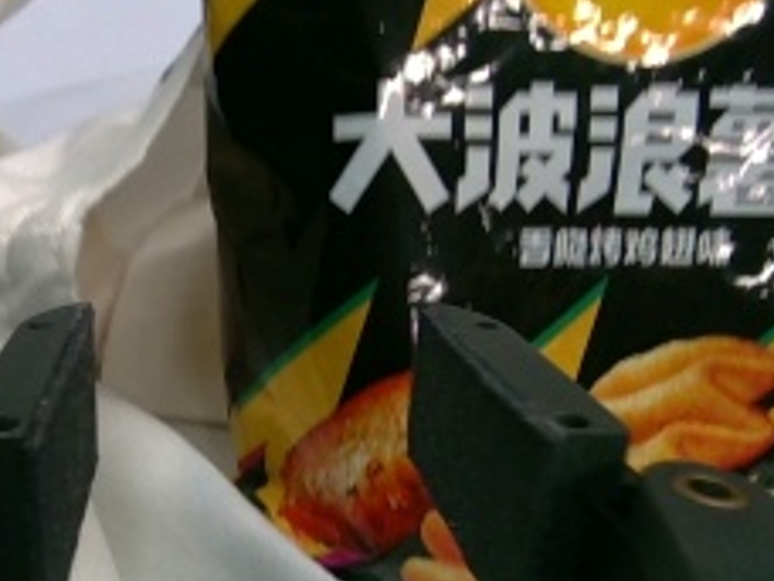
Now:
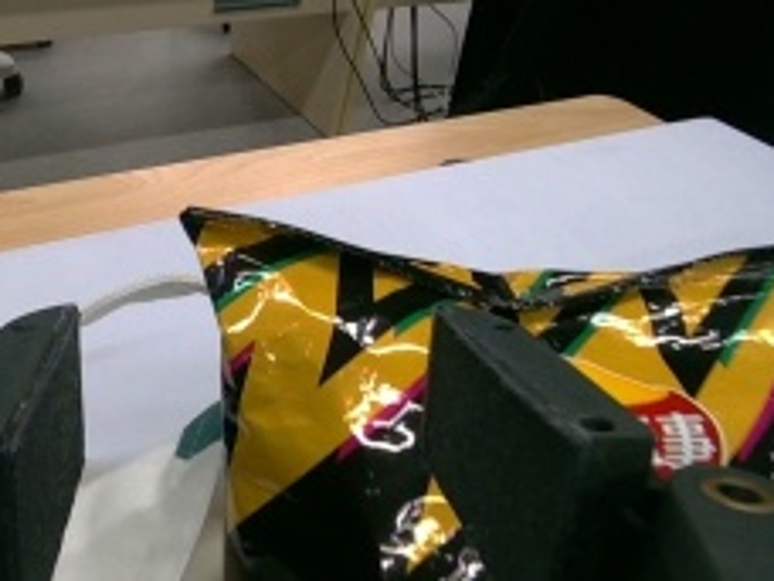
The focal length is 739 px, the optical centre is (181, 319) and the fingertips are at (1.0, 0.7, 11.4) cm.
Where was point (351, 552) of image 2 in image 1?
[345, 37]
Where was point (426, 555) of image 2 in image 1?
[433, 32]
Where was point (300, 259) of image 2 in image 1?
out of view
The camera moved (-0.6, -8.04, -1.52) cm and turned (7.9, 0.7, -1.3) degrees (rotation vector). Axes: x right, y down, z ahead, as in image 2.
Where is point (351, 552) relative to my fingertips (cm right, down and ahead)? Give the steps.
Same point in image 1: (345, 37)
Lens distortion: small
With the camera's turn undone = (345, 37) rotated by (-7.9, -0.7, 1.3) degrees = (334, 153)
Disparity in y = 153 − 552 = -399 px
Pixels from centre = 153 − 319 = -166 px
Depth = (focal length × move down − pixels from centre × move ahead) ÷ disparity = (739 × (-8.04) − (-166) × (-1.52)) ÷ (-399) = (-5941.56 − 252.32) ÷ (-399) = -6193.88 ÷ (-399) = 15.5 cm
Right of the camera = (x − centre x) × depth ÷ focal length = (351 − 181) × 15.5 ÷ 739 = 3.6 cm
Down from the camera = (y − centre y) × depth ÷ focal length = (552 − 319) × 15.5 ÷ 739 = 4.9 cm
Offset = (right, down, depth) − fingertips = (3.6, 4.9, 15.5) − (1.0, 0.7, 11.4) = (2.6, 4.2, 4.1) cm
Between the fingers? no
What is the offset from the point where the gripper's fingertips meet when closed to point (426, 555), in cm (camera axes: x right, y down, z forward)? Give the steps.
Same point in image 1: (433, 32)
Lens distortion: small
With the camera's turn undone = (433, 32) rotated by (-7.9, -0.7, 1.3) degrees = (418, 150)
Disparity in y = 150 − 555 = -405 px
Pixels from centre = 150 − 319 = -169 px
Depth = (focal length × move down − pixels from centre × move ahead) ÷ disparity = (739 × (-8.04) − (-169) × (-1.52)) ÷ (-405) = (-5941.56 − 256.88) ÷ (-405) = -6198.44 ÷ (-405) = 15.3 cm
Right of the camera = (x − centre x) × depth ÷ focal length = (426 − 181) × 15.3 ÷ 739 = 5.1 cm
Down from the camera = (y − centre y) × depth ÷ focal length = (555 − 319) × 15.3 ÷ 739 = 4.9 cm
Offset = (right, down, depth) − fingertips = (5.1, 4.9, 15.3) − (1.0, 0.7, 11.4) = (4.1, 4.2, 3.9) cm
Between the fingers? no
